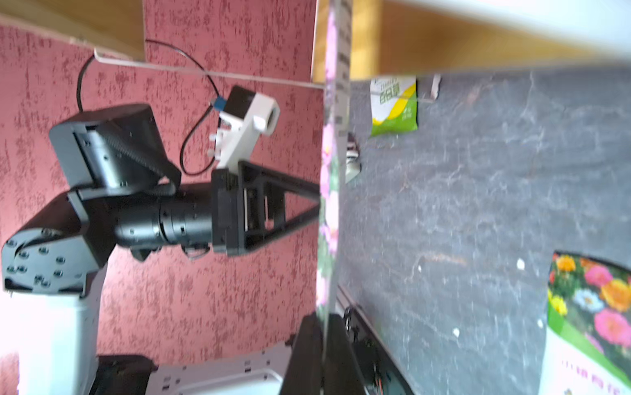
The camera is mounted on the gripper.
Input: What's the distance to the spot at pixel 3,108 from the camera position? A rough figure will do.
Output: 53 cm
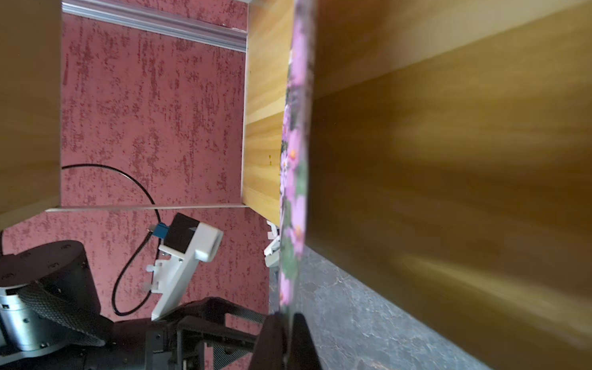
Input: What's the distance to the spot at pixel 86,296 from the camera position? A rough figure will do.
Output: 21 cm
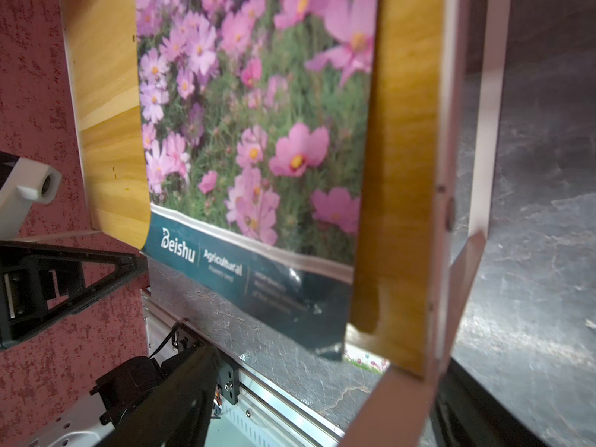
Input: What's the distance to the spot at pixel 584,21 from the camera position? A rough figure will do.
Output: 13 cm
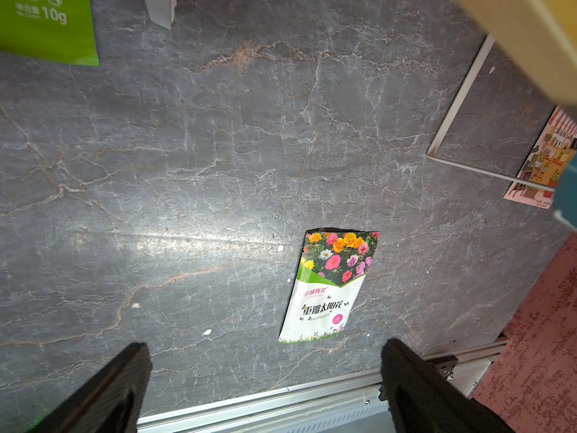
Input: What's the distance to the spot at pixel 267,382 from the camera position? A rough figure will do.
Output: 33 cm
